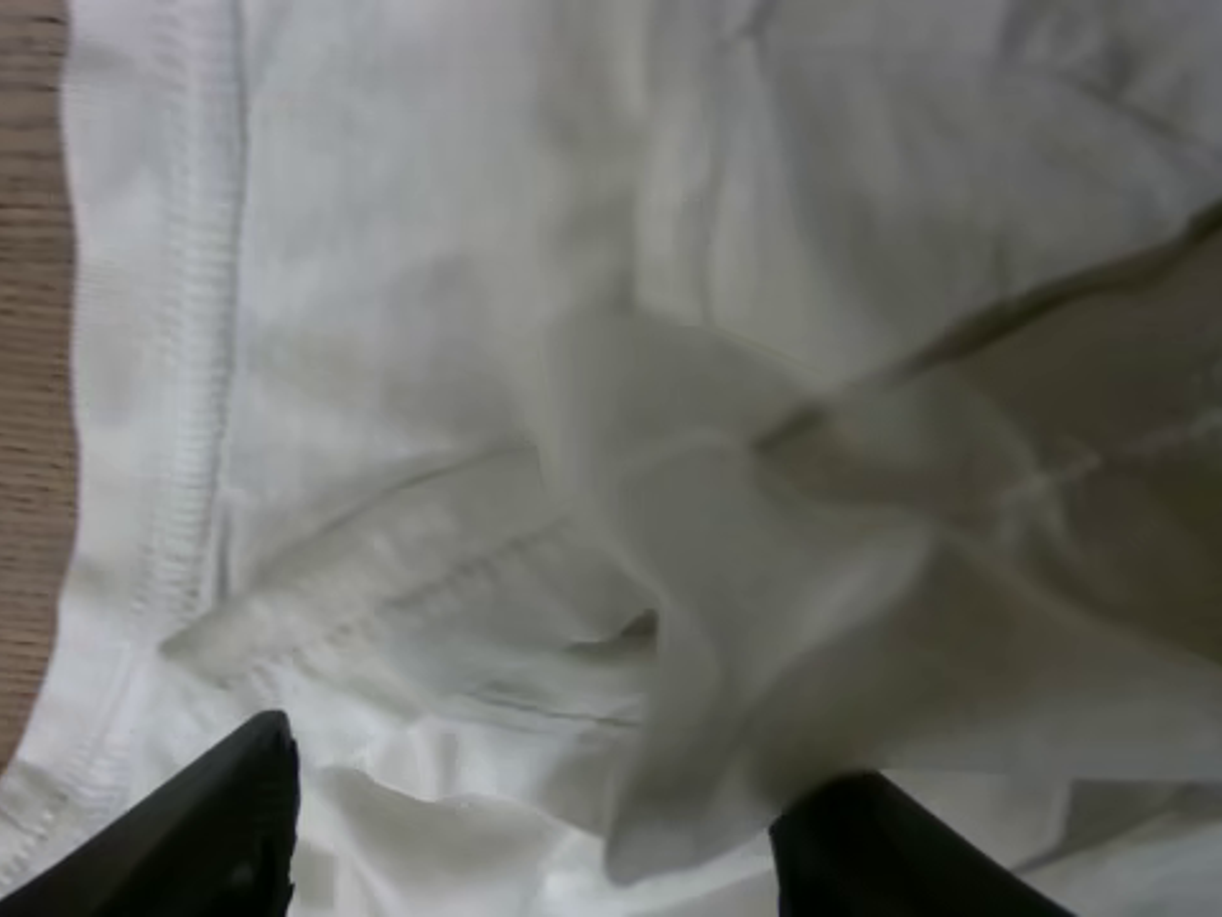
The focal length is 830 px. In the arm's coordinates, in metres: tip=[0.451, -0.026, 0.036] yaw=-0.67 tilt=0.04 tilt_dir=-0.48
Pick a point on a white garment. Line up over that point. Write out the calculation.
White garment: at (505, 240)
Spot straight below the gripper: (525, 624)
Error right in the picture ≈ -0.003 m
Error up in the picture ≈ 0.052 m
Picture right, in the arm's axes = (cos(yaw), sin(yaw)) = (cos(-0.67), sin(-0.67)) = (0.784, -0.621)
Picture up, in the arm's axes = (-sin(yaw), cos(yaw)) = (0.621, 0.784)
Move = error right × picture right + error up × picture up = -0.003 × (0.784, -0.621) + 0.052 × (0.621, 0.784) = (0.030, 0.043) m
Target = tip + move = (0.451, -0.026) + (0.030, 0.043) = (0.481, 0.017) m
Distance to move = √(0.030² + 0.043²) = 0.052 m
Lined up before moving (within 0.02 m)? 0.052 ≥ 0.02, so no
